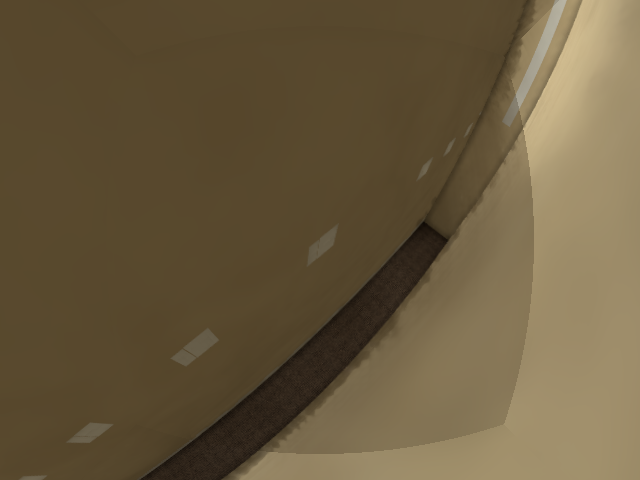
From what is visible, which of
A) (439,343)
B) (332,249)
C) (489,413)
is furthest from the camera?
(332,249)

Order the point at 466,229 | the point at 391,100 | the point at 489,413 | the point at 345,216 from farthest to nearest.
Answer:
the point at 466,229 > the point at 345,216 > the point at 391,100 > the point at 489,413

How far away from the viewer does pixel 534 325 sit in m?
0.075

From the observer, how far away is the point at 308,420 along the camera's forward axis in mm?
546

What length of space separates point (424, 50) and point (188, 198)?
1.493 ft

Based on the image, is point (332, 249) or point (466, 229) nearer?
point (332, 249)

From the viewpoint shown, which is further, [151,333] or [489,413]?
[151,333]

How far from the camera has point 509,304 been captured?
4.40 inches

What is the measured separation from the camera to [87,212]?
0.159 m

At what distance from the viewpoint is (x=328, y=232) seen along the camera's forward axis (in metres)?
0.593

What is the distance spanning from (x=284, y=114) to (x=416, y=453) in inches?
11.72

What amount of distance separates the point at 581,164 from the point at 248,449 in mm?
1521

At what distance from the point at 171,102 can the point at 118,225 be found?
11.4cm

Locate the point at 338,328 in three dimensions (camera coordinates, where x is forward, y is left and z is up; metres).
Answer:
(1.480, -0.104, -0.499)

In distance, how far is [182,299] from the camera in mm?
332

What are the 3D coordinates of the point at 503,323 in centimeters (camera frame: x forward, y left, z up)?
(10.4, -8.6, -3.9)

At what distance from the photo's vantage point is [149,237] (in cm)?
23.0

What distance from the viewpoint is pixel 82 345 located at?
0.708 ft

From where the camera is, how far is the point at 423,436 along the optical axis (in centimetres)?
8.7

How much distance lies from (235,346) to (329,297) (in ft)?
1.701

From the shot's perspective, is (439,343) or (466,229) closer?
(439,343)

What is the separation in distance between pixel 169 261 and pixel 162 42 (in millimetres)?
222

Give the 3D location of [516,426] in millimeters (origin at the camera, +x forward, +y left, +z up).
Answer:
(46, -51, -48)
